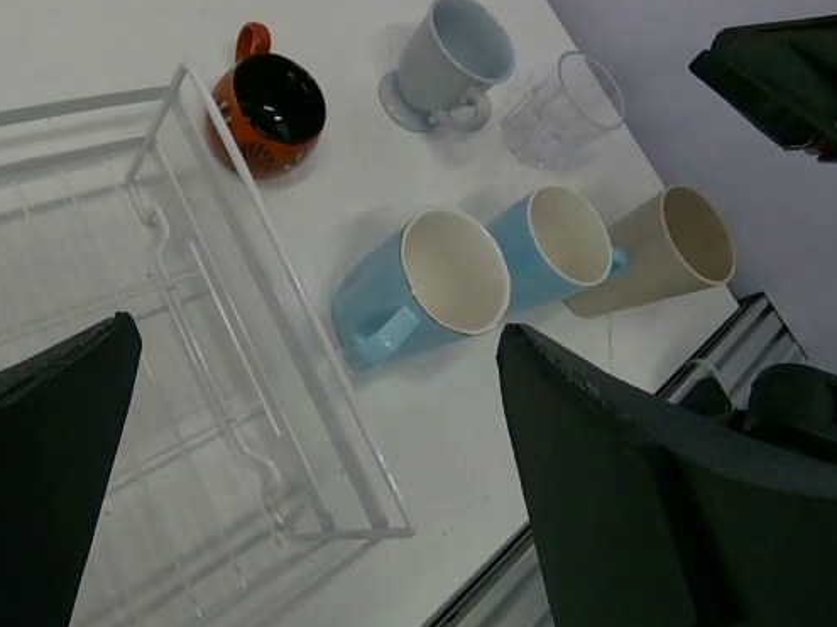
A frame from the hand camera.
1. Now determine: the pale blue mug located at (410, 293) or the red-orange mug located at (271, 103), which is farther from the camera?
The red-orange mug
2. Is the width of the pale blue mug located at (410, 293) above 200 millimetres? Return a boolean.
False
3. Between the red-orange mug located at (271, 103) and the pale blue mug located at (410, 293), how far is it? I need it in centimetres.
20.2 centimetres
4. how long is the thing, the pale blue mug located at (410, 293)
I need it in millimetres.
122 millimetres
